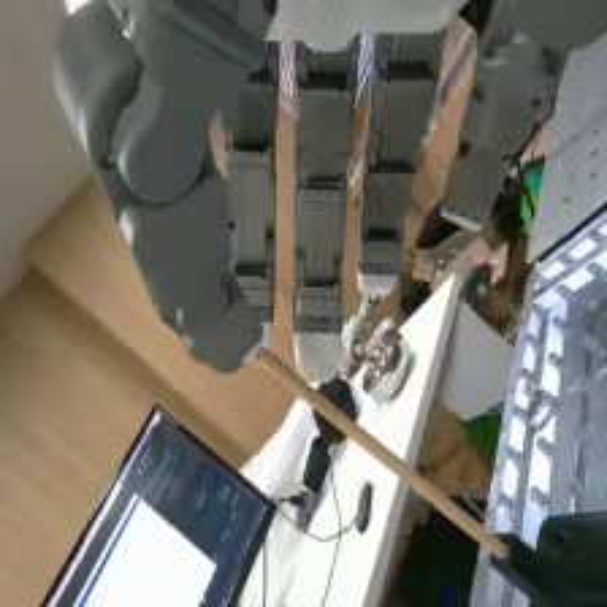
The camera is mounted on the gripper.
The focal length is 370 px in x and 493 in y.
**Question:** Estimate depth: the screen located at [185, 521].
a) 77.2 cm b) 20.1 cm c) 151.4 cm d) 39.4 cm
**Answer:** a

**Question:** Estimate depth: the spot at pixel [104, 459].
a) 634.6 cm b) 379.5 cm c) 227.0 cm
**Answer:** c

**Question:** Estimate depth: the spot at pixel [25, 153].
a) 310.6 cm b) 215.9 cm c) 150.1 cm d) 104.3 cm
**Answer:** b

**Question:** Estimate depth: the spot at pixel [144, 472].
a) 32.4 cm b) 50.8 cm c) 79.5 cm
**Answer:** c

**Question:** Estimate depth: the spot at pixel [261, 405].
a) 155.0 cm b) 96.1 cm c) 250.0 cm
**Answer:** c

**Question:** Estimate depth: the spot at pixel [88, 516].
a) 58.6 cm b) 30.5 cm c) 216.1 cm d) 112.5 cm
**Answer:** c

